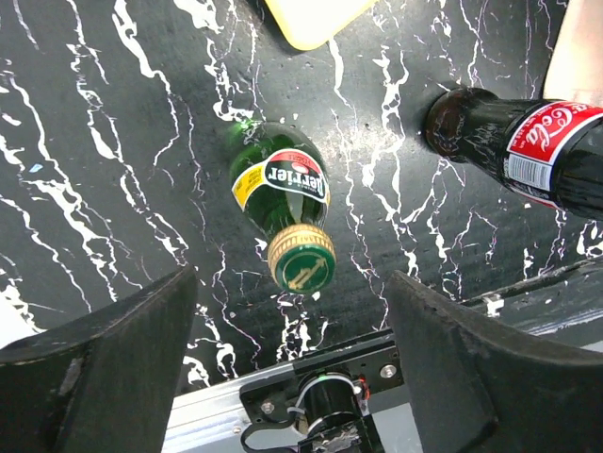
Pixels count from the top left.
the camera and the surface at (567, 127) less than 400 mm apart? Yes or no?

Yes.

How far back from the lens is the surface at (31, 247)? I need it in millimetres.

321

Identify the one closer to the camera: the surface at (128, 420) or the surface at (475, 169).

surface at (128, 420)

